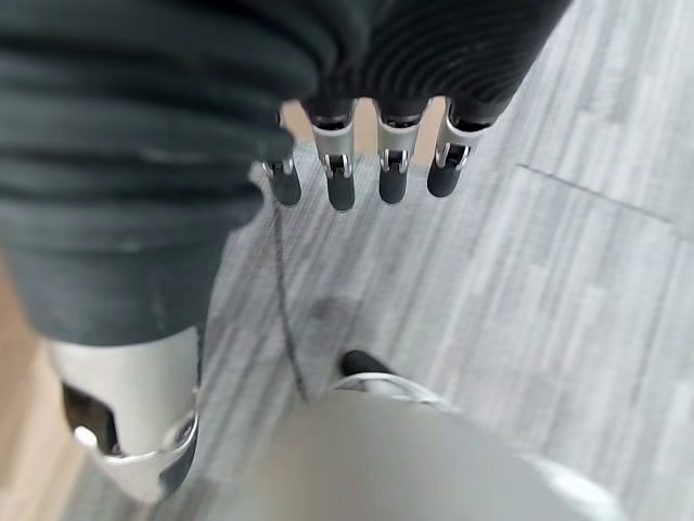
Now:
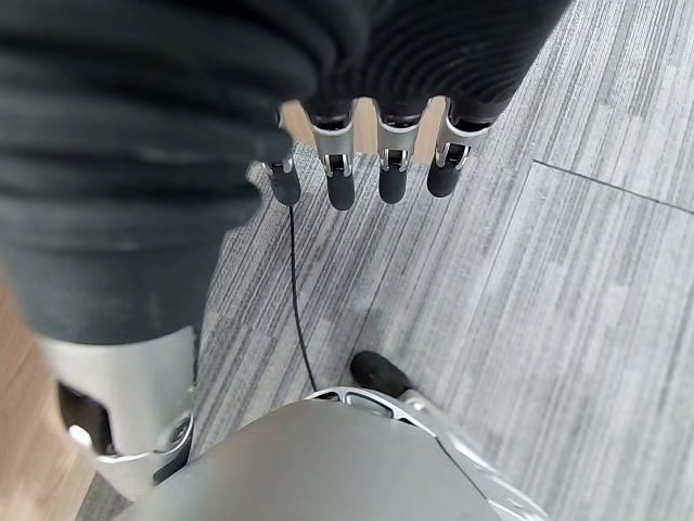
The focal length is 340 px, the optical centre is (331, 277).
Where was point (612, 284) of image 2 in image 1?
[589, 286]
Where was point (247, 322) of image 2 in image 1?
[233, 321]
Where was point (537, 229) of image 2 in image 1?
[520, 232]
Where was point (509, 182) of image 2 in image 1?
[494, 185]
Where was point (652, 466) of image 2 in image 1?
[625, 458]
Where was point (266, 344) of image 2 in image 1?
[253, 343]
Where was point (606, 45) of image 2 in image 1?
[588, 52]
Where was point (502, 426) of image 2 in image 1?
[487, 421]
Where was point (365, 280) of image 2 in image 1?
[355, 279]
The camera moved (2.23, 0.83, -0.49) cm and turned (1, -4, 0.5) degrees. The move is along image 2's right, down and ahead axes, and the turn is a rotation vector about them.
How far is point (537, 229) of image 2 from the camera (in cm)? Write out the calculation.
In image 1: (520, 232)
Lens distortion: small
With the camera's turn undone = (520, 232) rotated by (-1, 4, -0.5) degrees = (552, 234)
Shift in x = 552 − 537 = 15 px
Pixels from centre = 552 − 331 = 221 px
Depth = (focal length × move right − pixels from centre × move ahead) ÷ shift = (340 × 2.23 − 221 × (-0.49)) ÷ 15 = (758.2 − (-108.29)) ÷ 15 = 866.49 ÷ 15 = 57.8 cm
